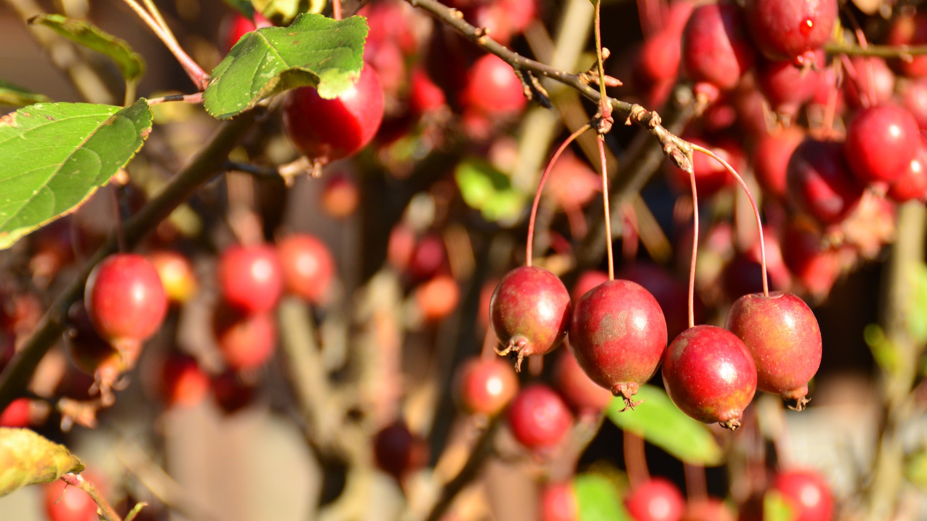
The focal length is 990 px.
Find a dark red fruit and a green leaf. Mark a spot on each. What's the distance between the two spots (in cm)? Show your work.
Dark red fruit: pixel (618, 336), depth ≈ 18.0 cm
Green leaf: pixel (288, 62), depth ≈ 16.8 cm
Gap across the image ≈ 7.5 cm
Depth gap = 18.0 − 16.8 = 1.2 cm
Total distance = √(gap across the image² + depth gap²) = √(7.5² + 1.2²) = 7.6 cm
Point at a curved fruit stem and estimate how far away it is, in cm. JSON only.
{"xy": [752, 205], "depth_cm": 21.1}
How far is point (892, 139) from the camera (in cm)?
23.0
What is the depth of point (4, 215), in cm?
15.7
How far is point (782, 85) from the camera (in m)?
0.23
